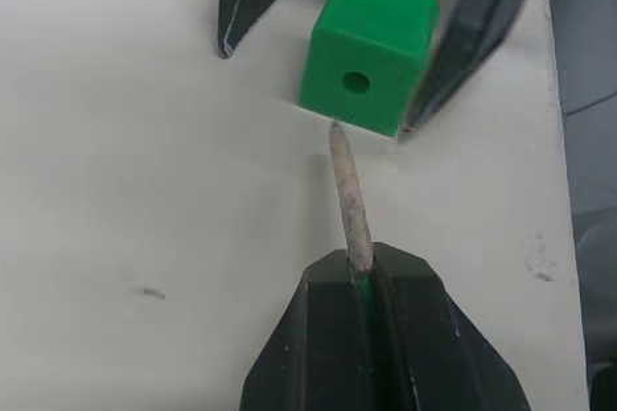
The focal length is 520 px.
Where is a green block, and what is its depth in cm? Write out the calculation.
Location: (370, 40)
Opposite edges: (312, 32), (425, 69)
Span in pixels = sqrt((425 - 312)^2 + (69 - 32)^2) = 119 px
Real span ≈ 3.1 cm
Distance from the camera = focal length * real span / span in pixels = 520 * 3.1 / 119 = 13.5 cm
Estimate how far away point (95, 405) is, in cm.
10.5
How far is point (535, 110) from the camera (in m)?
0.168
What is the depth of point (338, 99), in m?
0.147
